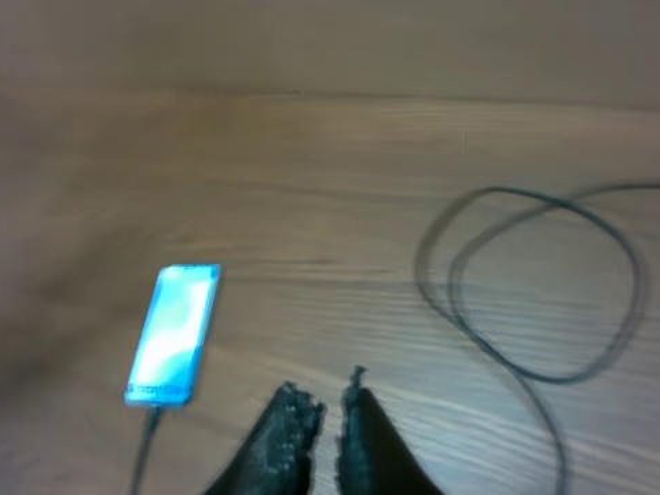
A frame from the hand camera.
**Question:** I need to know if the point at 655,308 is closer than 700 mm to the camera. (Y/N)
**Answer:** Y.

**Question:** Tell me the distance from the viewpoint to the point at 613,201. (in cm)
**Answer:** Roughly 46.2 cm.

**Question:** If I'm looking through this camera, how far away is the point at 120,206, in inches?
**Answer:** Roughly 24.6 in.

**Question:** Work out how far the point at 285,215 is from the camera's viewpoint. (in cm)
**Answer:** Roughly 55.1 cm.

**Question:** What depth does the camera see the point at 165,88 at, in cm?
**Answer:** Roughly 73.5 cm.

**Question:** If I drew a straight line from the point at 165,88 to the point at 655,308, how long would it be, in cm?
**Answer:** Roughly 73.2 cm.

